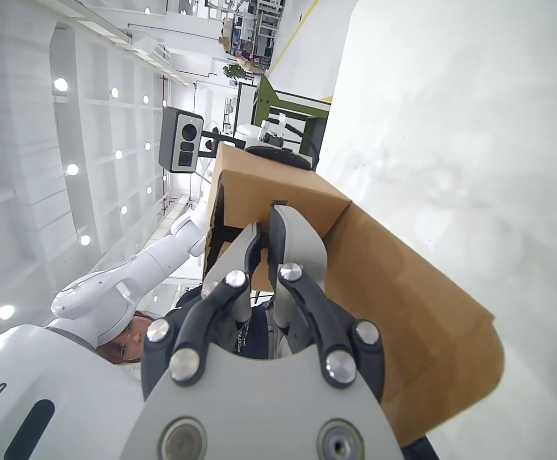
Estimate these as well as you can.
1. Identify the one closer to the camera: the spot at pixel (234, 69) or the spot at pixel (75, 82).
the spot at pixel (75, 82)
2. What depth does the camera see the spot at pixel (224, 268) at?
about 9.2 cm
3. Check whether the distance from the camera to the spot at pixel (483, 190) exceeds 8 cm. Yes or no?
yes
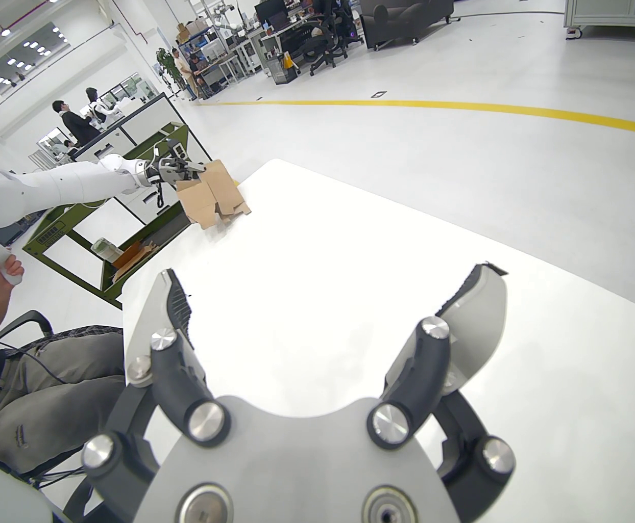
4. Identify the one closer to the camera: the spot at pixel (389, 103) or the spot at pixel (90, 372).
the spot at pixel (90, 372)
5. What depth does the camera see the spot at pixel (224, 199) at?
about 62.7 cm
6. Check whether the distance from the camera to the spot at pixel (183, 135) exceeds 40 cm. Yes or no?
yes
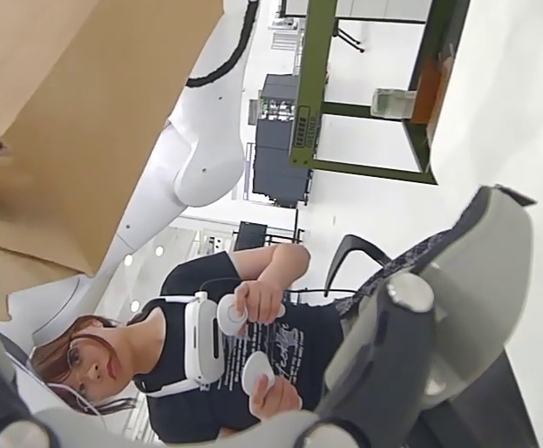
7. Identify the one closer to the camera: the spot at pixel (449, 41) or the spot at pixel (478, 150).
the spot at pixel (478, 150)
8. What depth does the camera see the spot at pixel (298, 116) at?
about 94.6 cm
9. Check whether the distance from the camera to the spot at pixel (479, 131) exceeds 23 cm. Yes or no?
yes
